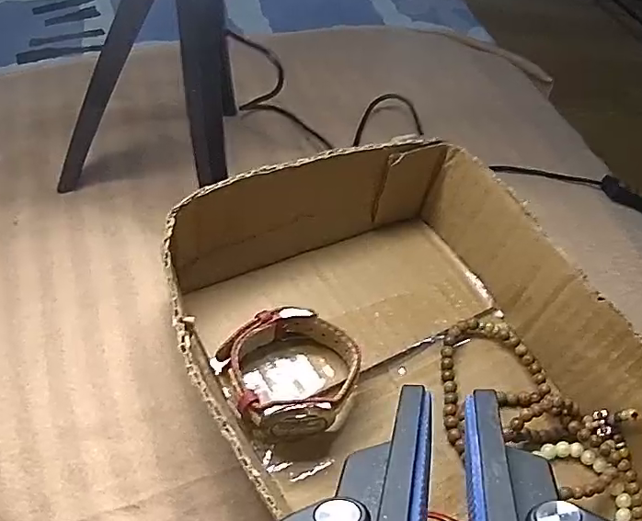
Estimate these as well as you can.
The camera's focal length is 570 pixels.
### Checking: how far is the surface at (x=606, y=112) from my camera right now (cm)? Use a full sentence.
The distance between the lens and the surface at (x=606, y=112) is 114.6 cm.

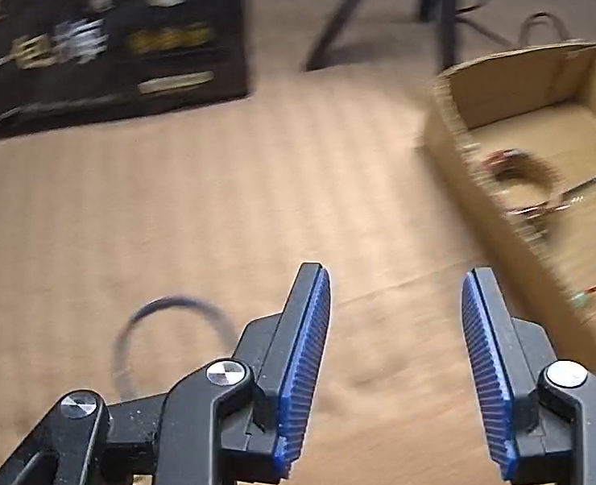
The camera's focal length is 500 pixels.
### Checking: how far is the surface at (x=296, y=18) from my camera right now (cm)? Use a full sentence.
The distance between the lens and the surface at (x=296, y=18) is 40.8 cm.

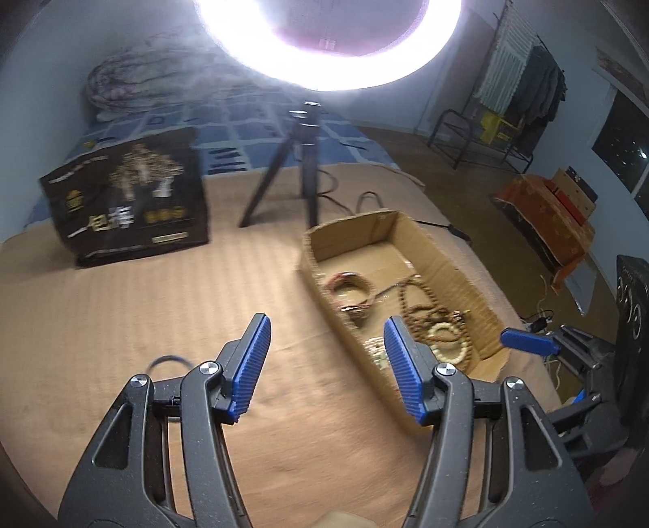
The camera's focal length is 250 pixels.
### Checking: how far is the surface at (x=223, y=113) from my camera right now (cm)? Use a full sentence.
The distance between the lens and the surface at (x=223, y=113) is 66.9 cm.

